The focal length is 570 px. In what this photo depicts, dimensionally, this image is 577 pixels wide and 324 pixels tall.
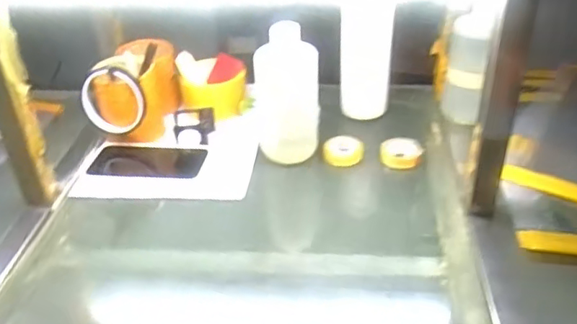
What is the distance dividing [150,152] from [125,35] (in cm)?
18.1

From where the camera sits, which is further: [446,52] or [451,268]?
[446,52]

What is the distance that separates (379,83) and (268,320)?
1.297ft

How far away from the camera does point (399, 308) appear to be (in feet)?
1.764

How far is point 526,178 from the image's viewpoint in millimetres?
675

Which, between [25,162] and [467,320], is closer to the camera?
[467,320]

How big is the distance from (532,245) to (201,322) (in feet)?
1.111

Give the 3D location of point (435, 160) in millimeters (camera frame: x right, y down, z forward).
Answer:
(187, -1, 725)

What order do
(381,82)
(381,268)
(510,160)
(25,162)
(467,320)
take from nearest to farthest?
1. (467,320)
2. (381,268)
3. (25,162)
4. (510,160)
5. (381,82)

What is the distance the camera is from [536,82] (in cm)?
85.9

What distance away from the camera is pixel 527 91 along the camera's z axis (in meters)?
0.841

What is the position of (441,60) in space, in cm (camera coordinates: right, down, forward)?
(21.8, -14.4, 81.1)

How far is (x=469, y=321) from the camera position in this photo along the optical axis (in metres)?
0.519

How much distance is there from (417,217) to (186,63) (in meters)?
0.400

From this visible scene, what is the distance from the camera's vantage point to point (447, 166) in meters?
0.714

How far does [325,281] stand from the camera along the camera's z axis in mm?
561

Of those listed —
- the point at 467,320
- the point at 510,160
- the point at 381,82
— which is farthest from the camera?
the point at 381,82

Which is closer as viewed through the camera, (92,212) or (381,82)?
(92,212)

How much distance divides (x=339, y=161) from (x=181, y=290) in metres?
0.264

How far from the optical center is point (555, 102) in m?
0.820

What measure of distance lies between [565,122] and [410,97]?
0.708ft

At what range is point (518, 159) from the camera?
0.717 m

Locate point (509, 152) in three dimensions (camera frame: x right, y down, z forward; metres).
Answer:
(0.281, -0.012, 0.724)
